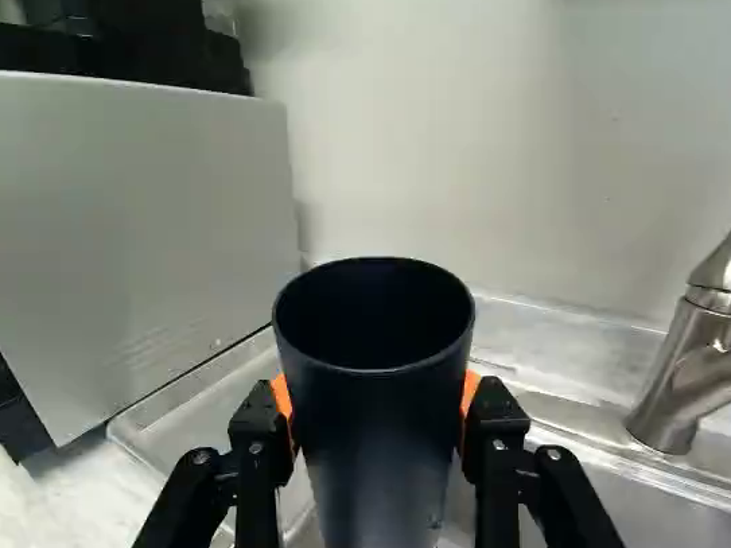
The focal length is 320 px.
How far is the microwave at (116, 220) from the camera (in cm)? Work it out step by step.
Actual span ~ 30.3 cm
Opposite edges: (116, 81), (116, 412)
Span in the image = 412 - 81 = 331 px
Distance from the camera = focal length * actual span / span in the image = 320 * 30.3 / 331 = 29.3 cm
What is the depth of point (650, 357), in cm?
36.6
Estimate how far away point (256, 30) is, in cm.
47.1
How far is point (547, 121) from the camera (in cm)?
35.2
